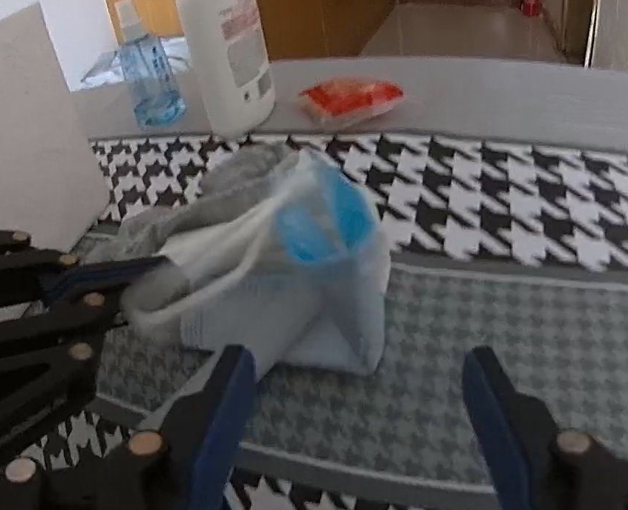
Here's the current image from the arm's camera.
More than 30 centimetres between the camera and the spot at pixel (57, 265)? No.
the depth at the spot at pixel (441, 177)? Close to 26.7 centimetres.
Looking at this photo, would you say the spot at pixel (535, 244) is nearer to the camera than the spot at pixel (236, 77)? Yes.
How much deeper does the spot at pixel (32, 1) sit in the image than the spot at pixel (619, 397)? The spot at pixel (32, 1) sits 93.2 centimetres further back.
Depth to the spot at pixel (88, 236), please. Estimated at 29.2 centimetres.
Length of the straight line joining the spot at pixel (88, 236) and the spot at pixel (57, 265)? Close to 15.0 centimetres.
